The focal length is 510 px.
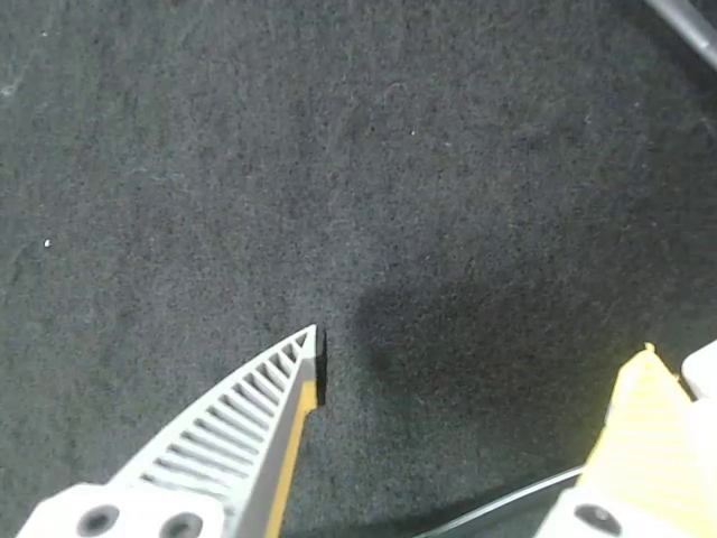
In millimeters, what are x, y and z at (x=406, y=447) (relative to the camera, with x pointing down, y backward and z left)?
(48, -134, -15)

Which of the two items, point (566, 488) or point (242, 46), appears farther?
point (242, 46)

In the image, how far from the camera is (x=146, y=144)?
0.153 m

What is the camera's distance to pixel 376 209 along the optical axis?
13.6 centimetres

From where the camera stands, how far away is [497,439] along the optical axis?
129mm

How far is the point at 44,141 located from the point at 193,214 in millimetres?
58

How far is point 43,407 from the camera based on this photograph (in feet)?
0.533

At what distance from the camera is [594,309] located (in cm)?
12.3

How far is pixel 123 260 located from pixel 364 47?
9.4cm

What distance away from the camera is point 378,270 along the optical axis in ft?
0.446

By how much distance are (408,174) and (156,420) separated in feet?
0.337

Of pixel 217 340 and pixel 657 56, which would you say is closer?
pixel 657 56

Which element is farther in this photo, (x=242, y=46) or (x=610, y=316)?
(x=242, y=46)

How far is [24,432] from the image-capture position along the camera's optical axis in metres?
0.164

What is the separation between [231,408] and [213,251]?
6.1 cm

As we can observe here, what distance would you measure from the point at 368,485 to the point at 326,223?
0.071m

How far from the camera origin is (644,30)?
120mm

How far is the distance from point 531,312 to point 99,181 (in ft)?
0.430

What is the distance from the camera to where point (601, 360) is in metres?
0.123

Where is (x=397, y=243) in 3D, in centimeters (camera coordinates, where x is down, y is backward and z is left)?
(-0.5, -13.5, -1.3)

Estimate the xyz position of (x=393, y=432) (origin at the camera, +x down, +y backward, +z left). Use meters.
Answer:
(0.044, -0.135, -0.012)
